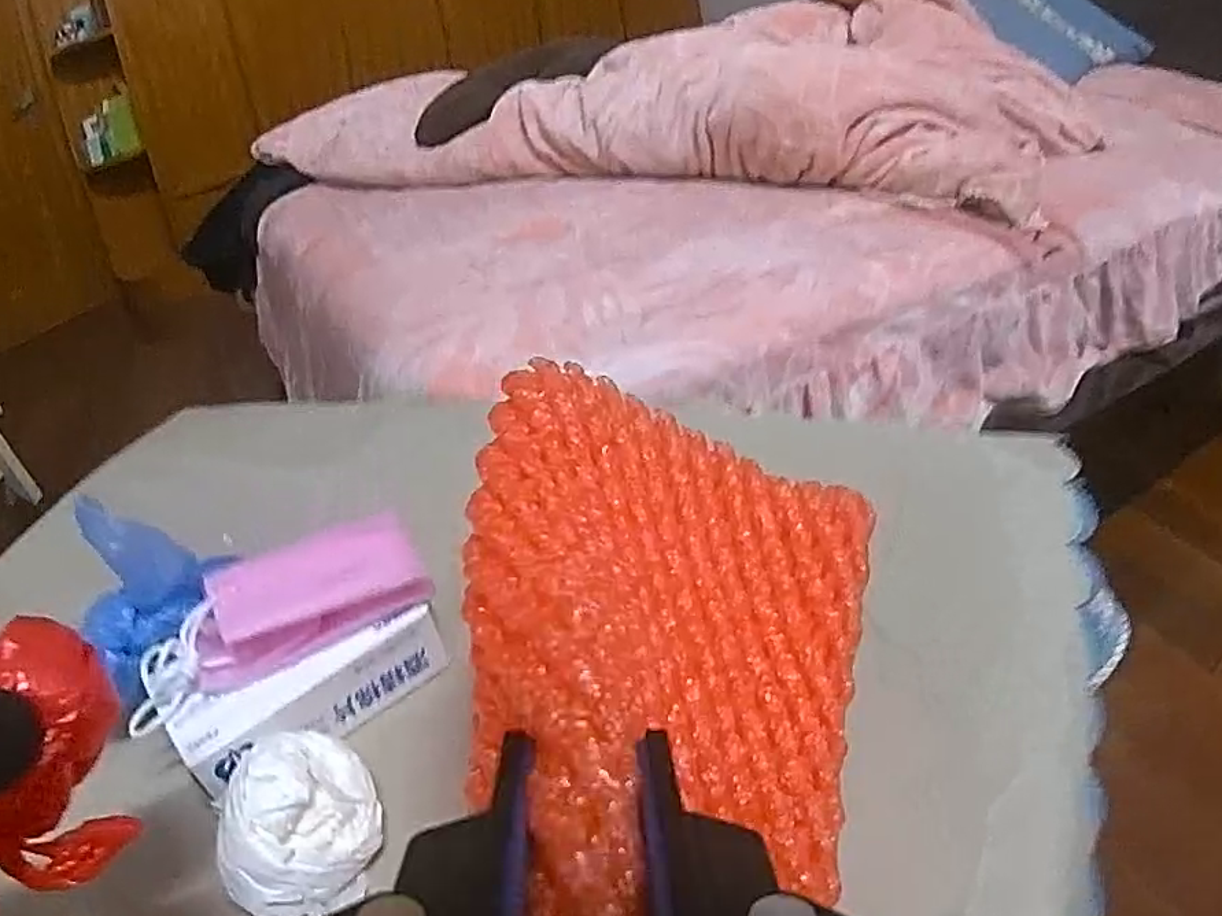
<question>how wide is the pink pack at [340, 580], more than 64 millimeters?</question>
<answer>no</answer>
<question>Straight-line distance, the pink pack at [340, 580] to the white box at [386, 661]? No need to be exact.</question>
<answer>about 0.03 meters</answer>
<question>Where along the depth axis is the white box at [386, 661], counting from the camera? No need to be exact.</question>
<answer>about 0.29 meters</answer>
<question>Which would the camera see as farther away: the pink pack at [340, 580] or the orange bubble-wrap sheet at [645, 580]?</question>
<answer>the pink pack</answer>
